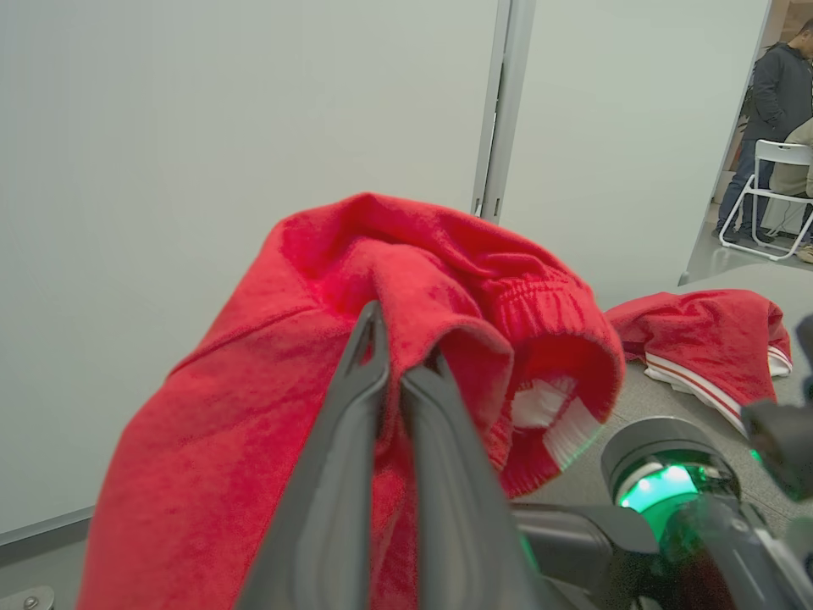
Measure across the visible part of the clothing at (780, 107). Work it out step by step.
Physical span ≈ 53.2 cm
Endpoints: (775, 140), (790, 47)
Span in pixels = sqrt((790 - 775)^2 + (140 - 47)^2) = 94 px
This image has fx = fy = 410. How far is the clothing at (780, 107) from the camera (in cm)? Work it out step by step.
Depth = focal length * physical span / span in pixels = 410 * 53.2 / 94 = 232.0 cm
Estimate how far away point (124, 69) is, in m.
0.435
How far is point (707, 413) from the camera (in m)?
0.430
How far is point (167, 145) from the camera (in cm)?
48.4
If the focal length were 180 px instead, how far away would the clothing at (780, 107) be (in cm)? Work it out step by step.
Depth = focal length * physical span / span in pixels = 180 * 53.2 / 94 = 101.9 cm
